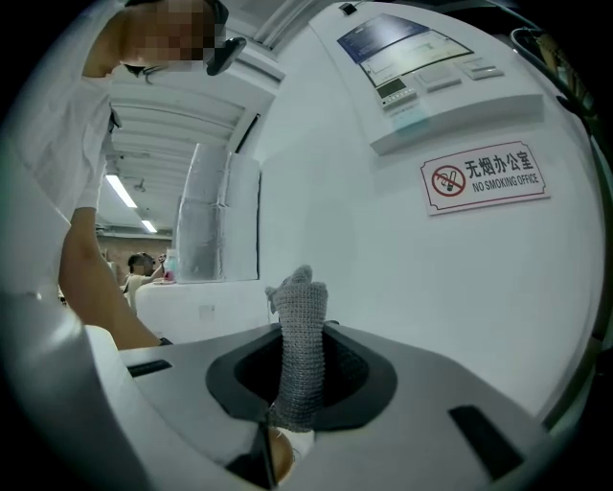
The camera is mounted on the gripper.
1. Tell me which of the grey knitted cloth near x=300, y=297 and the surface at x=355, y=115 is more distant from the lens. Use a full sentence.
Between the grey knitted cloth near x=300, y=297 and the surface at x=355, y=115, the greater distance from the camera belongs to the surface at x=355, y=115.
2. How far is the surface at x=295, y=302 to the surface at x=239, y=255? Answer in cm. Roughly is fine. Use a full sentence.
The distance from the surface at x=295, y=302 to the surface at x=239, y=255 is 64 centimetres.
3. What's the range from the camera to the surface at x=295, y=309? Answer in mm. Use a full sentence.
The range from the camera to the surface at x=295, y=309 is 84 millimetres.
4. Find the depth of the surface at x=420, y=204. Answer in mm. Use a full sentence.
The range from the camera to the surface at x=420, y=204 is 238 millimetres.
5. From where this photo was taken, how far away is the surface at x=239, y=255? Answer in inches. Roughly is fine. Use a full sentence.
The estimated depth of the surface at x=239, y=255 from the camera is 25 inches.
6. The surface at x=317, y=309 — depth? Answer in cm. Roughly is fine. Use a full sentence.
The depth of the surface at x=317, y=309 is 9 centimetres.
